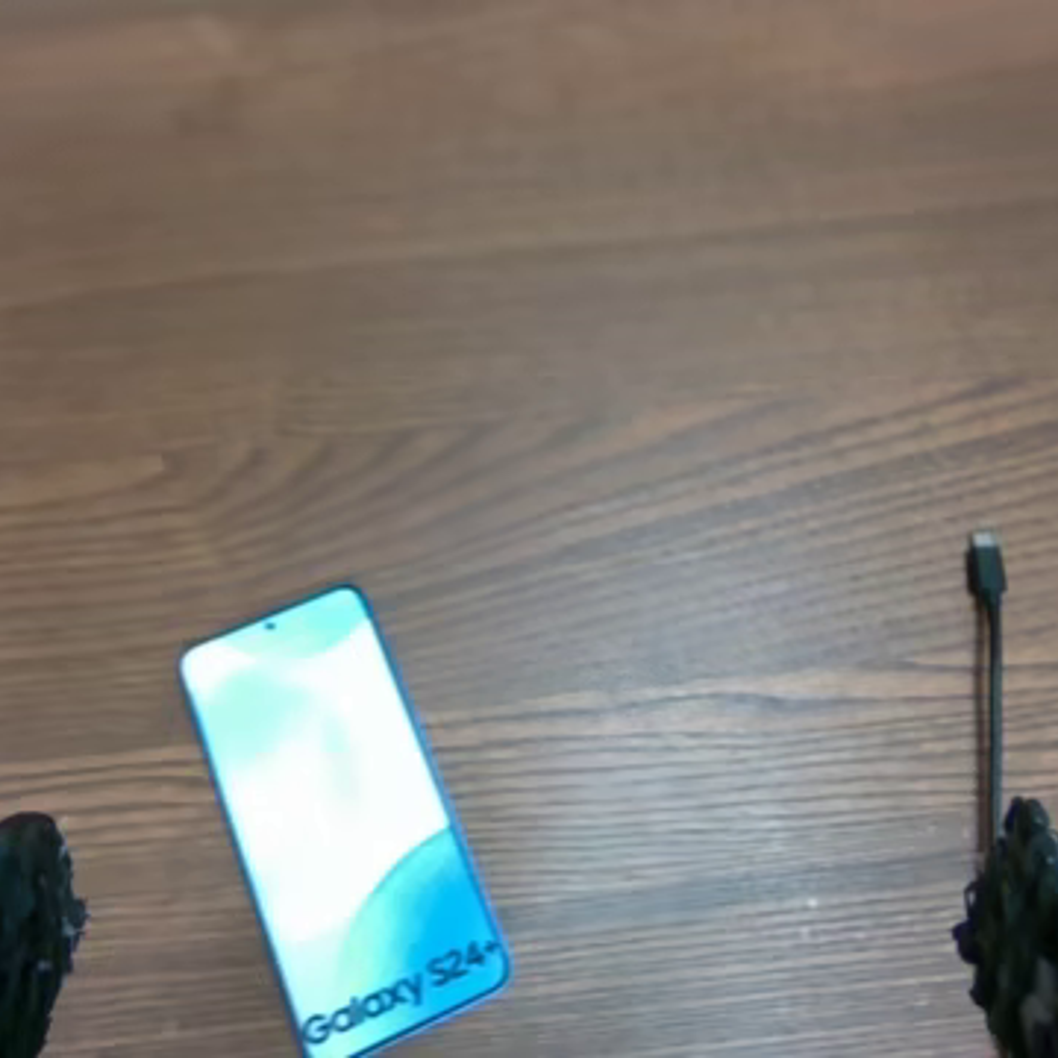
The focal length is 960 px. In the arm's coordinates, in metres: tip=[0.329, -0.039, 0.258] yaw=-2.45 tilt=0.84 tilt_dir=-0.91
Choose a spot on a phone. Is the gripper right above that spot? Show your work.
Phone: pixel (392, 956)
Spot straight below the gripper: (509, 902)
Gap right in the picture ~ -0.040 m
Gap up in the picture ~ -0.017 m
Picture right, in the arm's axes = (cos(yaw), sin(yaw)) = (cos(-2.45), sin(-2.45)) = (-0.770, -0.638)
Picture up, in the arm's axes = (-sin(yaw), cos(yaw)) = (0.638, -0.770)
Move = gap right * picture right + gap up * picture up = -0.040 * (-0.770, -0.638) + (-0.017) * (0.638, -0.770) = (0.020, 0.039) m
Target = tip + move = (0.329, -0.039) + (0.020, 0.039) = (0.349, 0.000) m
Length of the move = sqrt(0.020**2 + 0.039**2) = 0.044 m
Lined up (within 0.02 m)? 0.044 >= 0.02, so no
